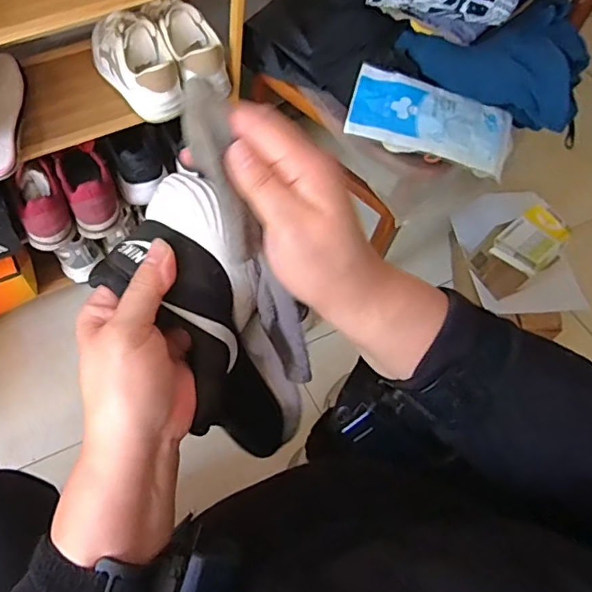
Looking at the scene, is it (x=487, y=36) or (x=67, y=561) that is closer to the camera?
(x=67, y=561)

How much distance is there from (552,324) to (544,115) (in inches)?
17.93

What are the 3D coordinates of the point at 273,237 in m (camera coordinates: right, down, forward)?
(-0.014, -0.033, 0.296)

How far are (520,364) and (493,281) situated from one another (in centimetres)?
79.4

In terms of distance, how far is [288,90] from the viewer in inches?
34.03

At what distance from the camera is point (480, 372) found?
0.334 m

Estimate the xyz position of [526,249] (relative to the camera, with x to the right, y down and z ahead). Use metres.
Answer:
(0.390, -0.083, 1.005)

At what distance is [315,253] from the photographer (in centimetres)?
29.3

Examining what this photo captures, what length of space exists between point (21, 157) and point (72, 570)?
0.655 m

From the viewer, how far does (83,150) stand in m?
0.874

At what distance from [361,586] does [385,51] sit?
2.437ft

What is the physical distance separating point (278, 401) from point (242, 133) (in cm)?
21.7

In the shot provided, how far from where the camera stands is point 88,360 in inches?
11.04

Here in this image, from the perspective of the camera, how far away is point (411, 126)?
0.777 meters

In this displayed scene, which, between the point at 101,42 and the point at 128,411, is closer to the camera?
the point at 128,411

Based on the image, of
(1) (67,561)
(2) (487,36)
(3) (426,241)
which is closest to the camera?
(1) (67,561)

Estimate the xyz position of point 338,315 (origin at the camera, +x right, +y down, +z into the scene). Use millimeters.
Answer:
(22, 11, 315)

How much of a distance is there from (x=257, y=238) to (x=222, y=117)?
2.83 inches

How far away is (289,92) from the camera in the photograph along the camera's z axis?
2.841ft

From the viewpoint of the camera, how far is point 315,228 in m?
0.287

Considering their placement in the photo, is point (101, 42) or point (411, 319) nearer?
point (411, 319)

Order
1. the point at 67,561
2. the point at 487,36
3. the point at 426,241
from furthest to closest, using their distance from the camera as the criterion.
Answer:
the point at 426,241 → the point at 487,36 → the point at 67,561

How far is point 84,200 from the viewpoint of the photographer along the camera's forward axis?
0.825 meters
